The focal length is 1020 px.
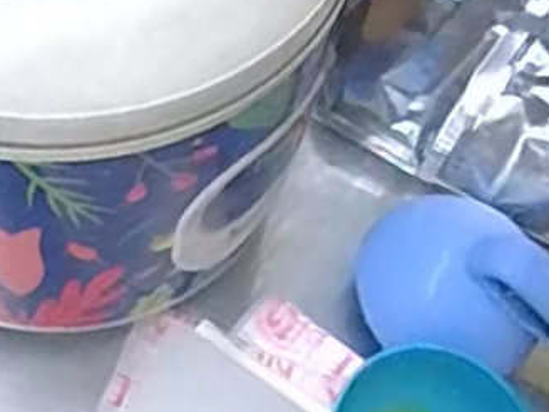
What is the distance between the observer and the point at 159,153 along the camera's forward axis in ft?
1.22

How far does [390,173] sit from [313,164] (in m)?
0.04

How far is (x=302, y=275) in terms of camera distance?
1.983ft

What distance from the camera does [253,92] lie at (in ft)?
1.23

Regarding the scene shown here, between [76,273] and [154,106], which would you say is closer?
[154,106]

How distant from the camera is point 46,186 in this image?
1.209 feet

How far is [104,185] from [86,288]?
0.09 metres

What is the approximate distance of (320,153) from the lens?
59.1 centimetres

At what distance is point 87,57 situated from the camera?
334 millimetres

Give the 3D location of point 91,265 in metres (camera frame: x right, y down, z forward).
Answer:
(-0.078, 0.026, 0.431)

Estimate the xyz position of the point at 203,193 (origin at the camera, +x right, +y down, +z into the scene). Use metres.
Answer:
(-0.029, -0.005, 0.416)

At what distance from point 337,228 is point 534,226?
0.10 metres

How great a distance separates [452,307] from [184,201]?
164 millimetres

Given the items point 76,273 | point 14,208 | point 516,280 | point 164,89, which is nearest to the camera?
point 164,89

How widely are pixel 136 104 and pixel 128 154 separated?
2.8 centimetres

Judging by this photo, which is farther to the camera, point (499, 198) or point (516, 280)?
point (499, 198)

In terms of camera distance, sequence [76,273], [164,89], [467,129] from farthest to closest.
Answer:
[467,129]
[76,273]
[164,89]

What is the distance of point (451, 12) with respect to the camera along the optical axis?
0.54 m

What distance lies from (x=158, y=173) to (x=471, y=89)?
9.18 inches

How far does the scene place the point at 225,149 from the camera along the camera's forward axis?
397mm

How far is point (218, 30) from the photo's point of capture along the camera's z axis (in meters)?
0.35

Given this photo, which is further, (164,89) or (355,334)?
(355,334)

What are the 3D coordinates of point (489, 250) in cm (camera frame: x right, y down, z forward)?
(10.0, 2.0, 51.0)
